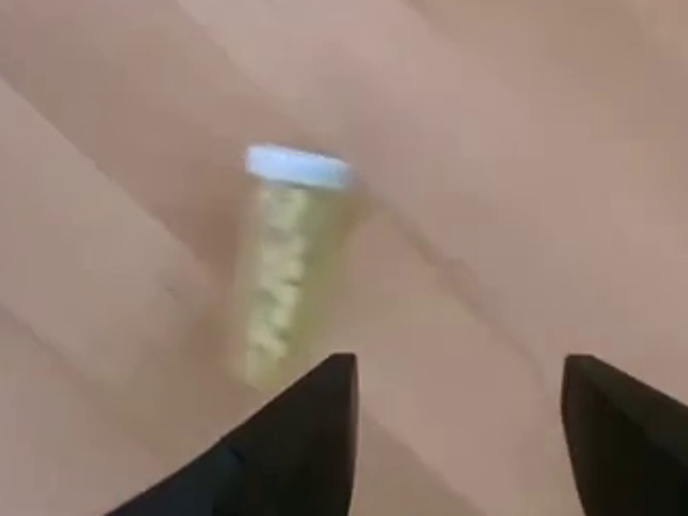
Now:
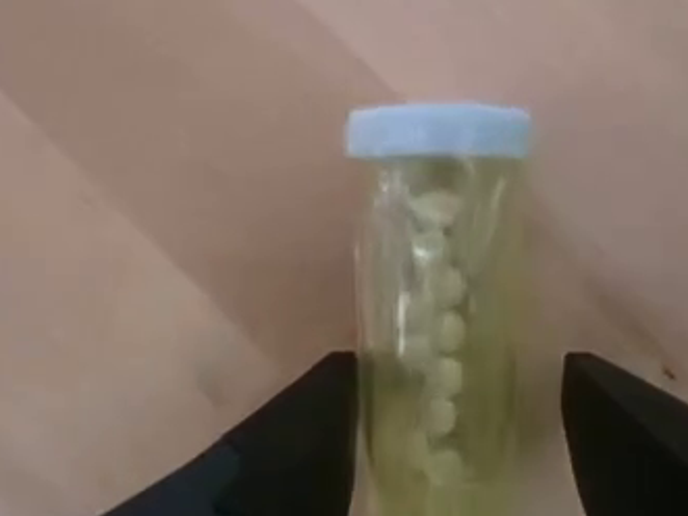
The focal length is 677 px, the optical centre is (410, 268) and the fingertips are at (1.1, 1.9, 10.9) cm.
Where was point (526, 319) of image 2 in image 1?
[342, 256]
